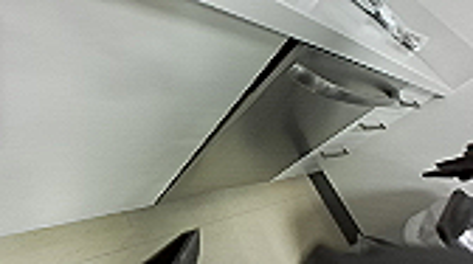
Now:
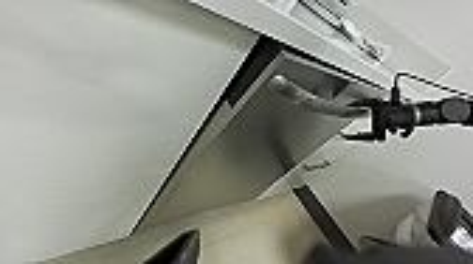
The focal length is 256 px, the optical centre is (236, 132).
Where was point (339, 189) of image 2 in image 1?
[354, 178]
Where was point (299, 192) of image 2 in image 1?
[314, 177]
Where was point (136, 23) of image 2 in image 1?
[173, 27]
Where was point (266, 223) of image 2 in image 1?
[278, 204]
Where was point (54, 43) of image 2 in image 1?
[102, 44]
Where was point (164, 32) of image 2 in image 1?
[197, 34]
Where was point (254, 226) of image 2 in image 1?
[267, 205]
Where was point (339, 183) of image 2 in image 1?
[355, 173]
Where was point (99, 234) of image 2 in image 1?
[127, 202]
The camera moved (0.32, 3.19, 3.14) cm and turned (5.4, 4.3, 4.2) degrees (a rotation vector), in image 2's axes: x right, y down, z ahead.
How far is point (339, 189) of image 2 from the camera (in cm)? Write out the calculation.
Same point in image 1: (354, 178)
Lens distortion: small
Corrected for the turn = (354, 178) rotated by (-5.4, -4.3, -4.2) degrees = (337, 193)
Shift in y = 193 − 189 = 4 px, too small to triangulate
Estimated depth ≈ 149.4 cm
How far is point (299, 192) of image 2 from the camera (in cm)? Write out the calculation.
Same point in image 1: (314, 177)
Lens distortion: small
Corrected for the turn = (314, 177) rotated by (-5.4, -4.3, -4.2) degrees = (299, 196)
Shift in y = 196 − 192 = 4 px, too small to triangulate
Estimated depth ≈ 166.1 cm
